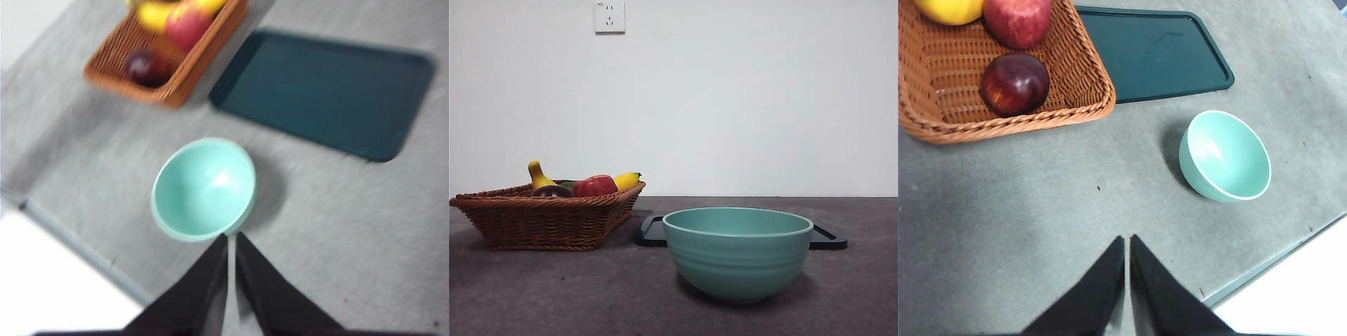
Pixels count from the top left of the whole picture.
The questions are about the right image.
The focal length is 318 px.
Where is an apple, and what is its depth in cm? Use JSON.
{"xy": [1018, 21], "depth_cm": 32.6}
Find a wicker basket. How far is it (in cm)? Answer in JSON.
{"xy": [1081, 70], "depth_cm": 35.7}
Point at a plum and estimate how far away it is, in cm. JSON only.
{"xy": [1015, 84], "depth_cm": 29.2}
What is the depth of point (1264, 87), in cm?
57.6
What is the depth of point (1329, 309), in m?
0.41
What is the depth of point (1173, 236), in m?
0.36
